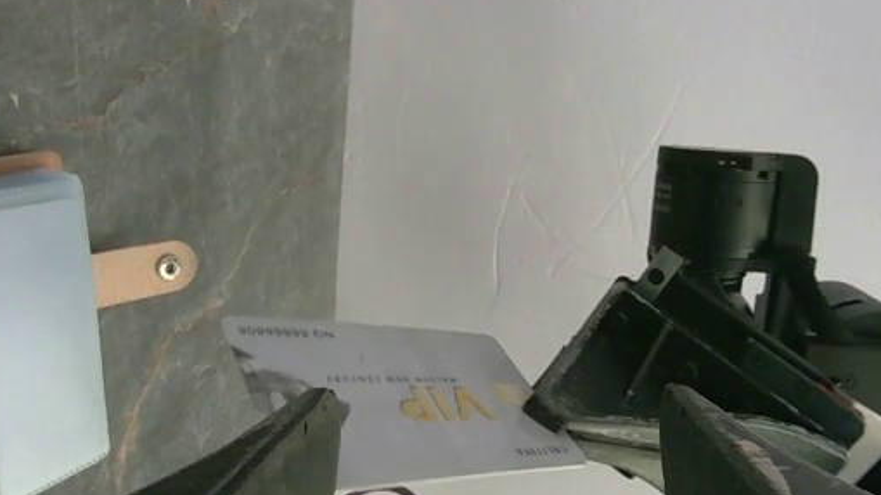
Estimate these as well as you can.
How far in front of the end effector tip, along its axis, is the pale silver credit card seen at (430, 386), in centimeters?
2.5 centimeters
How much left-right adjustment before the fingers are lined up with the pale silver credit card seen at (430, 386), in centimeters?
Left by 1.7 centimeters
